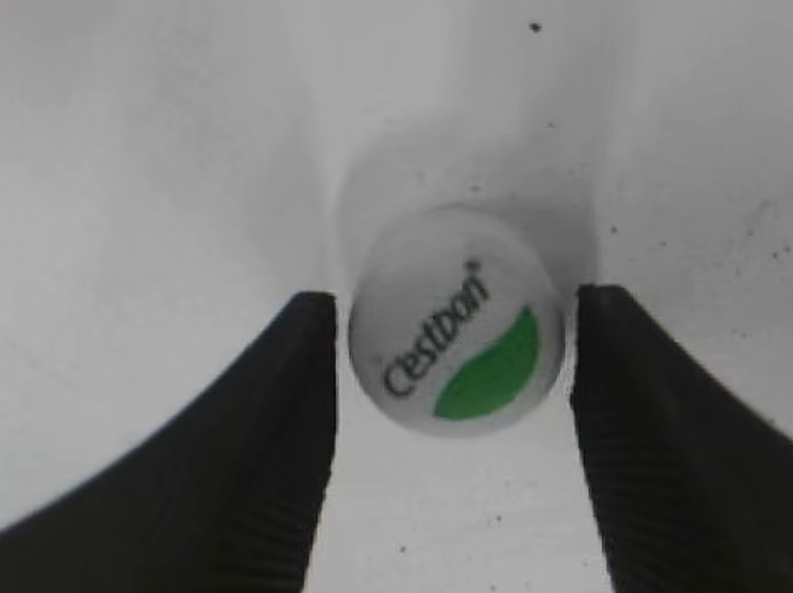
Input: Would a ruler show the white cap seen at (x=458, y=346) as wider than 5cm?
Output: No.
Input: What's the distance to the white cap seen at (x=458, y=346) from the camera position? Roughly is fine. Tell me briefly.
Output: The estimated depth of the white cap seen at (x=458, y=346) from the camera is 11cm.
